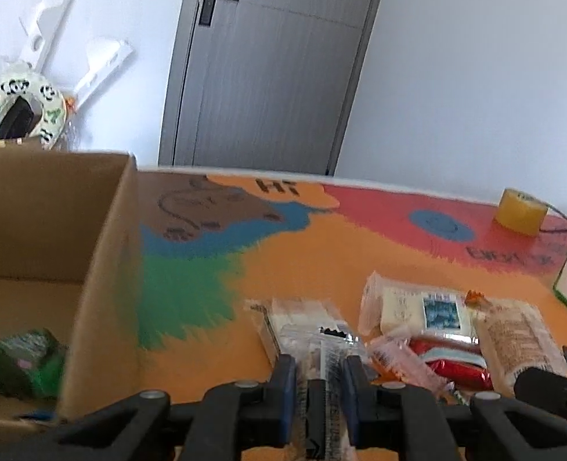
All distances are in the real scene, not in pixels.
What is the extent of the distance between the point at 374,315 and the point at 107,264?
200 millimetres

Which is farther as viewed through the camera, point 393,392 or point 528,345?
point 528,345

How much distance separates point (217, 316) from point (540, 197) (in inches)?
38.96

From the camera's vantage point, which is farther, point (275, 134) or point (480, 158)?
point (275, 134)

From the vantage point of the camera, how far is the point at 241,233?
40.9cm

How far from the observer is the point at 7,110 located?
1.31 m

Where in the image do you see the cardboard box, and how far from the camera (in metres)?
[104,248], 0.156 metres

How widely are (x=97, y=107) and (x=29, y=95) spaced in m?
0.38

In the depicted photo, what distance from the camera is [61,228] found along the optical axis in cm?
25.5

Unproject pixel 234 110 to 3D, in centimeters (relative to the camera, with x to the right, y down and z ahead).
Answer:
(-22.6, -53.9, 188.9)

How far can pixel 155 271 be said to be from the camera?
327 millimetres

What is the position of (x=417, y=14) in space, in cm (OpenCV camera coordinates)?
(51.0, -86.7, 150.6)

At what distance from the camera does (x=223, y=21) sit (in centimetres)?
168.0

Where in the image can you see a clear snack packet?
[322,341]

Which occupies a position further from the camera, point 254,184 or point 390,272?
point 254,184

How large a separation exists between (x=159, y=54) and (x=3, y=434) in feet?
6.01

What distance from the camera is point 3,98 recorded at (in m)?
1.25

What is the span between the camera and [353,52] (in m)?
1.91

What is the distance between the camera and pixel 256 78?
184.9cm
